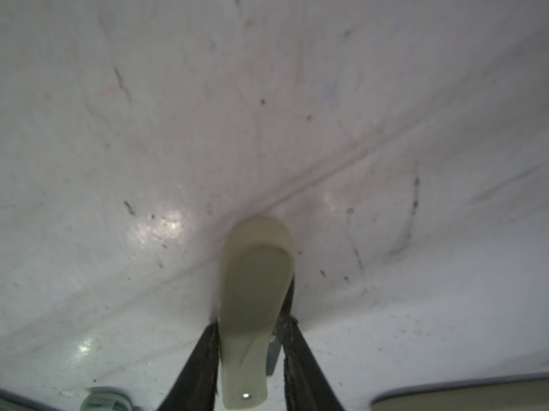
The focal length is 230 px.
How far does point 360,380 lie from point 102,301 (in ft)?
0.399

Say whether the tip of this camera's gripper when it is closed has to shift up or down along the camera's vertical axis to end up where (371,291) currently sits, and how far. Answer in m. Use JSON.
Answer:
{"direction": "up", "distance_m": 0.021}

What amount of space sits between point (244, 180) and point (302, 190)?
1.7cm

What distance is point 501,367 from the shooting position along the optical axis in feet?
0.379

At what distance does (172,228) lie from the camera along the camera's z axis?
69 mm

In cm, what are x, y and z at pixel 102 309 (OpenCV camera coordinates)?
(-6.8, 3.8, 8.4)

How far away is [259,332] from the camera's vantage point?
0.081m

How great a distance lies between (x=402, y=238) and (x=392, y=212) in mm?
11

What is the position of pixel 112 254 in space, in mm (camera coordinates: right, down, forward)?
(-54, 15, 72)

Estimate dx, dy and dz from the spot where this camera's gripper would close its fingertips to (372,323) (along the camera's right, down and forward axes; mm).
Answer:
(48, -7, 2)

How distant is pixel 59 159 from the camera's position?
0.056 metres

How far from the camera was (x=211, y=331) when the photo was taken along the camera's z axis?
8.6cm

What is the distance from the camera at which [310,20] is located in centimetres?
4.8

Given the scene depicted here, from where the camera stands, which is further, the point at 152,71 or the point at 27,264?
the point at 27,264

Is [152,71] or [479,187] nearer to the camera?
[152,71]

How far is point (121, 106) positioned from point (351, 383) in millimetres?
144

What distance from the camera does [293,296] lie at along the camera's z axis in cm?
8.6

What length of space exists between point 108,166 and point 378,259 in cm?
8.6

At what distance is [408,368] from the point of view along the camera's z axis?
113mm

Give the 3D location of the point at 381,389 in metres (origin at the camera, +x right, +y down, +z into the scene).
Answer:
(0.053, 0.087, 0.123)

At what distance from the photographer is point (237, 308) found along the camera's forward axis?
7.4 cm

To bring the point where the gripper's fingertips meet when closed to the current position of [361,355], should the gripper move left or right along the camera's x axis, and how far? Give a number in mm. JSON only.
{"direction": "right", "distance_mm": 47}

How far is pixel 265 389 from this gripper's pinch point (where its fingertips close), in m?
0.026

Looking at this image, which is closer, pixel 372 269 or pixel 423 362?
pixel 372 269

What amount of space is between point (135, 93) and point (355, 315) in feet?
0.327

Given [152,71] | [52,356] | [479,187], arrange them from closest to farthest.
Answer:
[152,71]
[479,187]
[52,356]

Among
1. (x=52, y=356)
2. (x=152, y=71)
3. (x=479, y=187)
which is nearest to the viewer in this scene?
(x=152, y=71)
